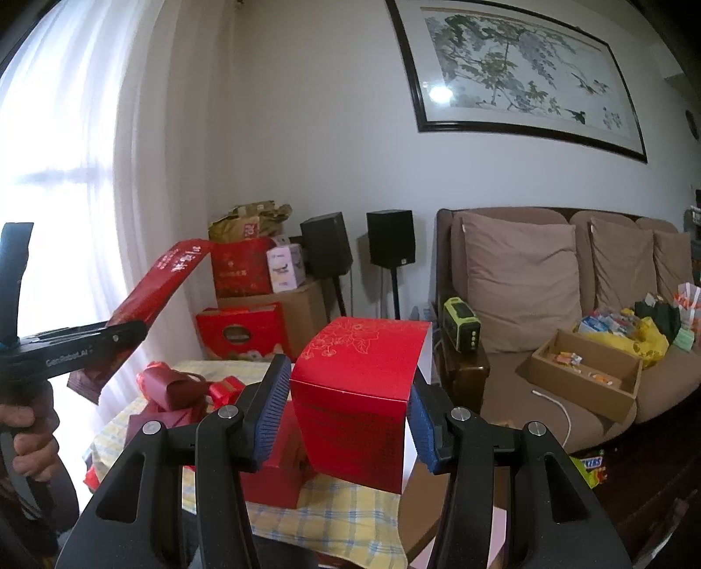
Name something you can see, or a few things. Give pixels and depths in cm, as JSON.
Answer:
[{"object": "red box", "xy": [359, 394], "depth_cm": 10.3}, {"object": "checked tabletop", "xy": [351, 499], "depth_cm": 26.6}]

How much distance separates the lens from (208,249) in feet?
0.96

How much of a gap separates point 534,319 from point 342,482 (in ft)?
2.84

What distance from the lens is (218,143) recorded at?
1.03m

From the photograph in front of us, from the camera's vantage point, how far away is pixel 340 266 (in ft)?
3.34

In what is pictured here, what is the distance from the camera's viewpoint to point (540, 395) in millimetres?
573

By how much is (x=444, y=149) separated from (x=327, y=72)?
0.71m

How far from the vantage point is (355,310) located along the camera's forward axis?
1.38m

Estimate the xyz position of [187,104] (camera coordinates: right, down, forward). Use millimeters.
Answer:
(-606, -717, 724)

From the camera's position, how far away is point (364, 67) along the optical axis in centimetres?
100.6

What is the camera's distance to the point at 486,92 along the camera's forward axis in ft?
3.06

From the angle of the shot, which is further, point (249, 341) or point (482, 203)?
point (482, 203)

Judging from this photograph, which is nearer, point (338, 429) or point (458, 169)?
point (338, 429)

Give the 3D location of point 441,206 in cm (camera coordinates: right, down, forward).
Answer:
(45.4, -38.8, 116.2)

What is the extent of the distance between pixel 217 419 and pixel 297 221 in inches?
50.73

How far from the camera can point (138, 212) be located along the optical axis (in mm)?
595

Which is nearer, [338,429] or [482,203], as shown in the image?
[338,429]

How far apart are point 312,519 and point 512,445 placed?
11.82 inches
